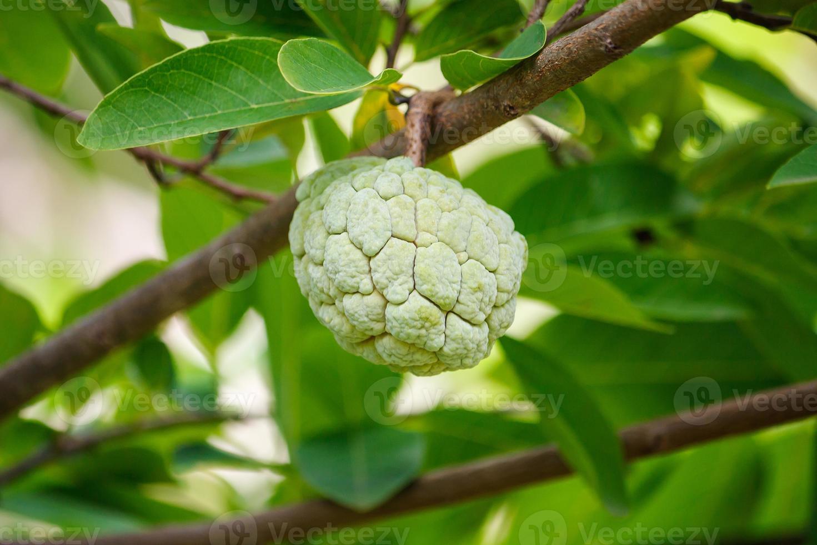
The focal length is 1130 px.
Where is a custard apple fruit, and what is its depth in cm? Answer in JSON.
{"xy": [405, 263], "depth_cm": 35.0}
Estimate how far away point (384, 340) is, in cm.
36.1
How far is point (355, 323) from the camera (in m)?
0.359
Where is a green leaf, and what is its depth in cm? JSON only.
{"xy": [201, 97], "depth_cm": 37.6}
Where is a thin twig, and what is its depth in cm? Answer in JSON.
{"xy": [422, 122], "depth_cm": 39.1}
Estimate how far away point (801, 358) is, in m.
0.524
